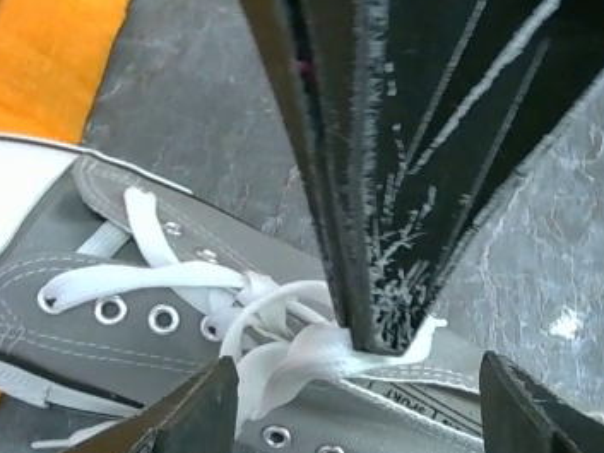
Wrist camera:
<question>Is the shoe neither left of the centre nor in the exact middle of the photo?</question>
<answer>no</answer>
<question>In the camera's view, would moving the gripper a little to the left bring it sideways nearer to the shoe?</question>
<answer>yes</answer>
